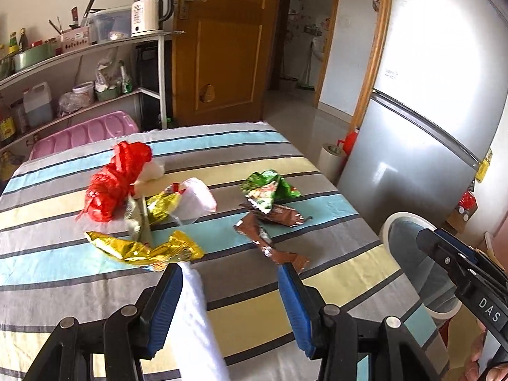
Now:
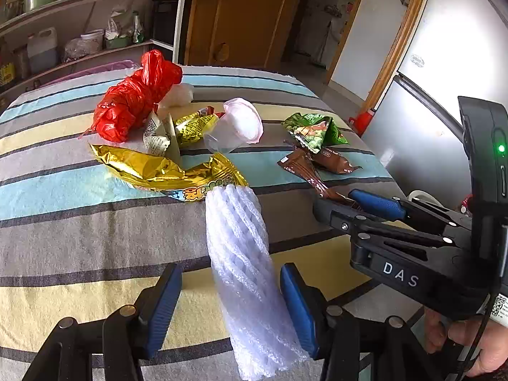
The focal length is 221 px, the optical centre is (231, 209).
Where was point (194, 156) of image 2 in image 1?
[163, 230]
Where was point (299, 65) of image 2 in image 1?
[288, 91]
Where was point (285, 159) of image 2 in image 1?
[239, 222]
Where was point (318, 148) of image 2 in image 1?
[269, 208]
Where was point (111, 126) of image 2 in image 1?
[98, 211]
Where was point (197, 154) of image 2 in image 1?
[166, 228]
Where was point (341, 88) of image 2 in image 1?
[330, 108]
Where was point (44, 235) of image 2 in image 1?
[59, 296]
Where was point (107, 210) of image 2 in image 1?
[102, 279]
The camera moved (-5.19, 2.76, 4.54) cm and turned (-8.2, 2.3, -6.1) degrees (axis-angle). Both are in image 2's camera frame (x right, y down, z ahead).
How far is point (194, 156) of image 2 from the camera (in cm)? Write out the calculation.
Match in image 1: (163, 230)
Lens distortion: small
Corrected for the turn = (163, 230) rotated by (8.2, -2.3, 6.1) degrees = (153, 191)
Parallax in x = 153 - 194 = -41 px
Pixels from centre = 153 - 231 = -78 px
Depth = (focal length · move right - pixels from centre · move ahead) / parallax = (221 · (-5.19) - (-78) · 4.54) / (-41) = (-1146.99 - (-354.12)) / (-41) = -792.87 / (-41) = 19.3 cm
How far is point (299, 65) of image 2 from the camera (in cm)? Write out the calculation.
Match in image 1: (288, 91)
Lens distortion: too large to triangulate
Estimated depth ≈ 251.3 cm
